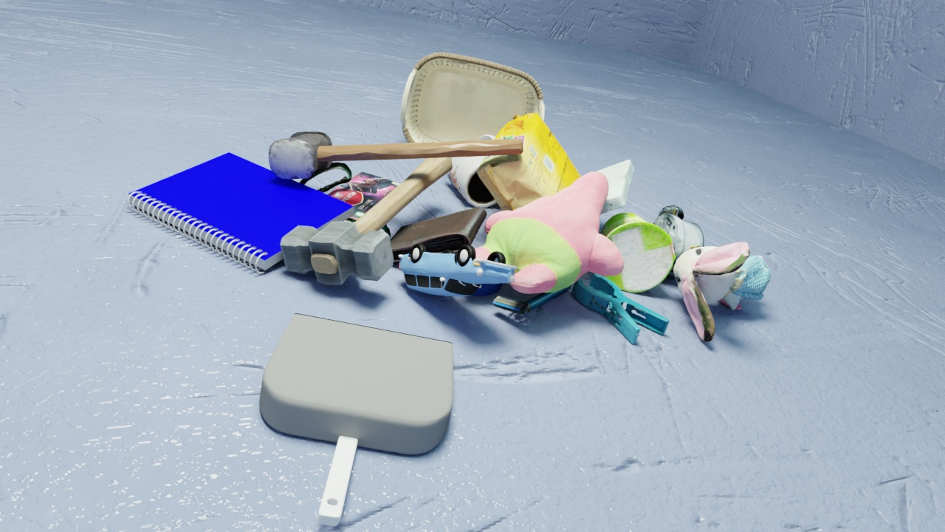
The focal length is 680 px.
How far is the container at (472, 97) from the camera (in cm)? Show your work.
Edge pixels: (401, 100), (543, 95)
True size parallel to the image plane: about 25.7 cm
Size in the image = sqrt((543 - 401)^2 + (100 - 95)^2) = 142 px
Depth = focal length * true size / size in the image = 680 * 25.7 / 142 = 123.1 cm
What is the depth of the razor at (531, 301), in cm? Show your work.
Edge pixels: (492, 302), (568, 288)
True size parallel to the image plane: about 9.4 cm
Size in the image = sqrt((568 - 492)^2 + (302 - 288)^2) = 77 px
Depth = focal length * true size / size in the image = 680 * 9.4 / 77 = 83.0 cm
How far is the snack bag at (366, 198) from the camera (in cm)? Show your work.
Edge pixels: (351, 217), (394, 181)
True size parallel to the image plane: about 8.1 cm
Size in the image = sqrt((394 - 351)^2 + (217 - 181)^2) = 56 px
Depth = focal length * true size / size in the image = 680 * 8.1 / 56 = 98.4 cm
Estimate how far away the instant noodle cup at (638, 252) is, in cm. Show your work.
Edge pixels: (635, 213), (635, 293)
True size parallel to the image plane: about 11.0 cm
Size in the image = 293 - 213 = 80 px
Depth = focal length * true size / size in the image = 680 * 11.0 / 80 = 93.5 cm
